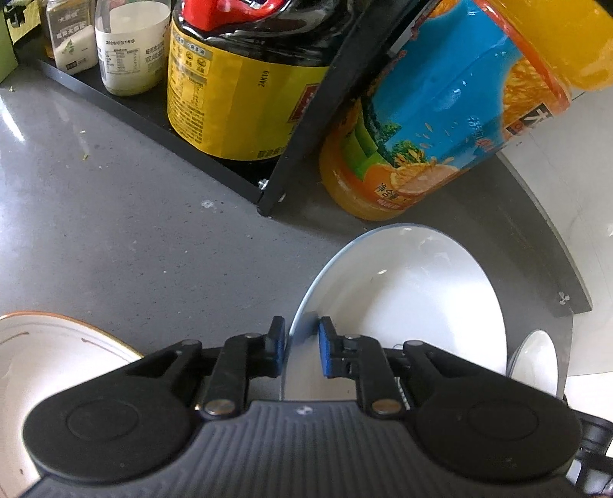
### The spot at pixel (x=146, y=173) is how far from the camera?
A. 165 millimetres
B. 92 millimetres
A

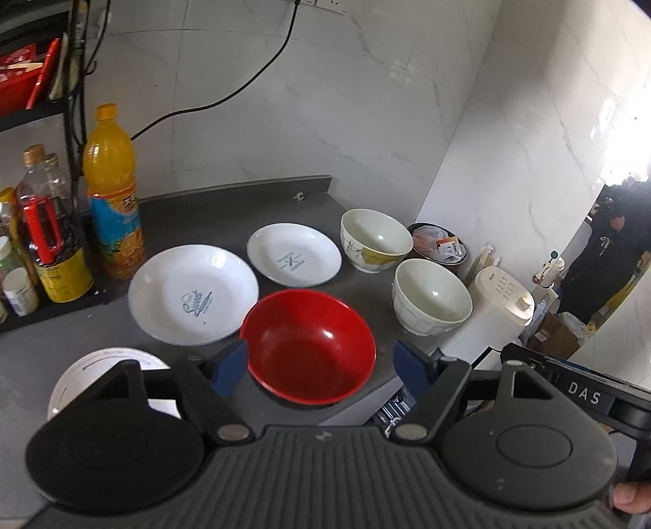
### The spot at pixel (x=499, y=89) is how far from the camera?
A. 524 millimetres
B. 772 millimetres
B

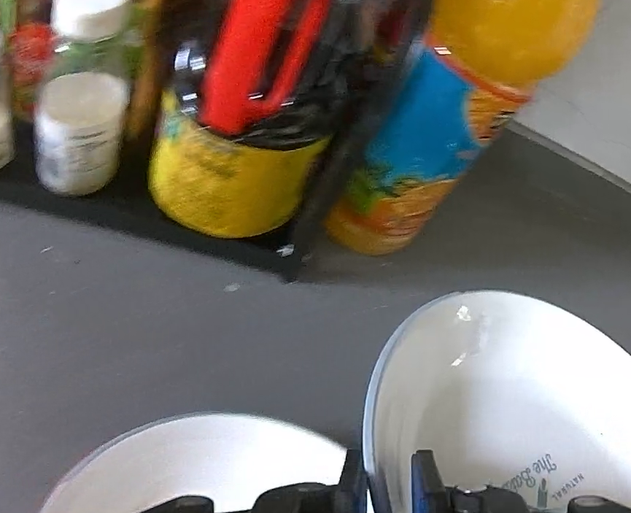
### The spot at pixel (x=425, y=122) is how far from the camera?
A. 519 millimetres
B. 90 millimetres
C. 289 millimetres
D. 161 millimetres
C

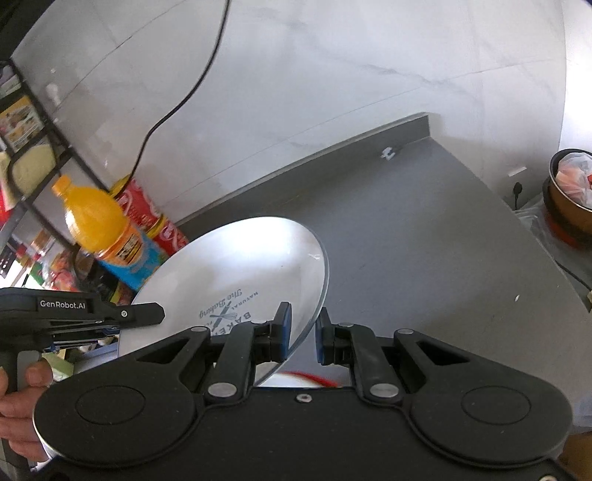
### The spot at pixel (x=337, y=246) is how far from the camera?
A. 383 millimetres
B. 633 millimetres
A

